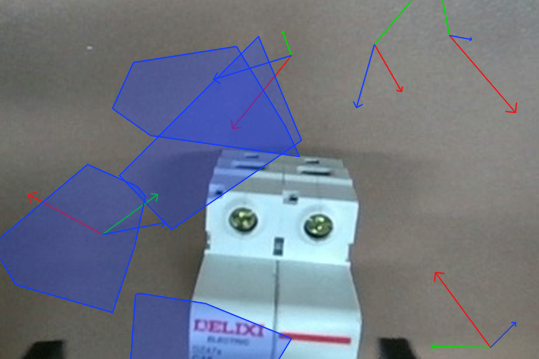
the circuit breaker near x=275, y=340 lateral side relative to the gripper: Right.
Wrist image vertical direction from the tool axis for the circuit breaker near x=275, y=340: Up.
